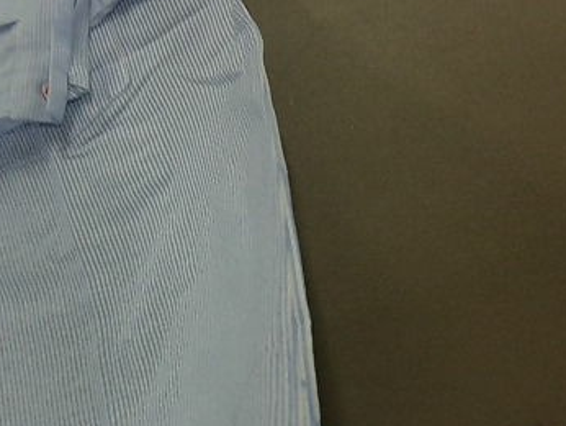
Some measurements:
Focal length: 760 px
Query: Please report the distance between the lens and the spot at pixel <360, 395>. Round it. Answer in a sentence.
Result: In this image, the depth of the spot at pixel <360, 395> is roughly 0.36 meters.
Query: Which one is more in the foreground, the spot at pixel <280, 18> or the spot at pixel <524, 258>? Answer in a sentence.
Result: Between the spot at pixel <280, 18> and the spot at pixel <524, 258>, the one more in the foreground is the spot at pixel <524, 258>.
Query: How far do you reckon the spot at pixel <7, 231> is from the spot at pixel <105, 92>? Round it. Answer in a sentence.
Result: The direct distance between the spot at pixel <7, 231> and the spot at pixel <105, 92> works out to 0.09 meters.
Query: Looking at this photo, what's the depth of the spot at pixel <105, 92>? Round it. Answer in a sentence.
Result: From the viewpoint of this photo, the spot at pixel <105, 92> is 0.39 meters away.
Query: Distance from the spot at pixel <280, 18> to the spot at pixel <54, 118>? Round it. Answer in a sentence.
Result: Going straight from the spot at pixel <54, 118> to the spot at pixel <280, 18> covers 0.14 meters.
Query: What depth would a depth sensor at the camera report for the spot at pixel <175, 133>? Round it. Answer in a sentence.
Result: The camera is separated from the spot at pixel <175, 133> by 0.38 meters.
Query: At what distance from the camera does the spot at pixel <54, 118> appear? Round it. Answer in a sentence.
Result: Along the camera's viewing axis, the spot at pixel <54, 118> is 0.38 meters out.
